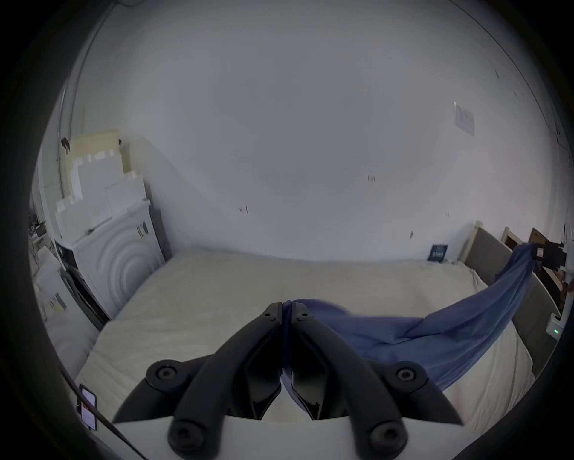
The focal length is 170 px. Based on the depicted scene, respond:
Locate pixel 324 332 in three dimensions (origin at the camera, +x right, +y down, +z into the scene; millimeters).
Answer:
(18, 50, 72)

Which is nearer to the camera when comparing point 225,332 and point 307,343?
point 307,343

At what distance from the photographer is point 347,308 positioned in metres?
0.614

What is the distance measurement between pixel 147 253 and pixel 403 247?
61.04 inches

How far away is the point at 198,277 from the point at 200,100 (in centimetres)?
90.6

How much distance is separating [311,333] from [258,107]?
0.858m

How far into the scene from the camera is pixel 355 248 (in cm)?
91.2

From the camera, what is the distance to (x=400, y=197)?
761 mm

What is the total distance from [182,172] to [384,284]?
123.8 cm

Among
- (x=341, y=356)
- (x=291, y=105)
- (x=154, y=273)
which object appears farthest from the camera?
(x=154, y=273)

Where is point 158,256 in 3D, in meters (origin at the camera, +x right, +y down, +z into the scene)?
(-0.834, 0.168, 0.889)

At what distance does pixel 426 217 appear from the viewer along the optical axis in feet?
2.578

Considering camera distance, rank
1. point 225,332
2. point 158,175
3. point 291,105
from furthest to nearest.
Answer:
point 158,175, point 291,105, point 225,332

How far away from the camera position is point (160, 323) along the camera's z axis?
1.527 feet

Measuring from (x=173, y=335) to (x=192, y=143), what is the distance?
2.940ft

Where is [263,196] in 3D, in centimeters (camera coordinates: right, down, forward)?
(-11.9, -17.2, 83.7)

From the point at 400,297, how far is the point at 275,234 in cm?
71.3

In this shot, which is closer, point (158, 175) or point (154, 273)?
point (154, 273)

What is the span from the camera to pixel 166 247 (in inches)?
41.84

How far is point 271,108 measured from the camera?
647mm

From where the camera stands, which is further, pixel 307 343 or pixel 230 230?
pixel 230 230

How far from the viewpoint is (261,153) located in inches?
29.34

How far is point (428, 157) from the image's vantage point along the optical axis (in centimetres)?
64.3
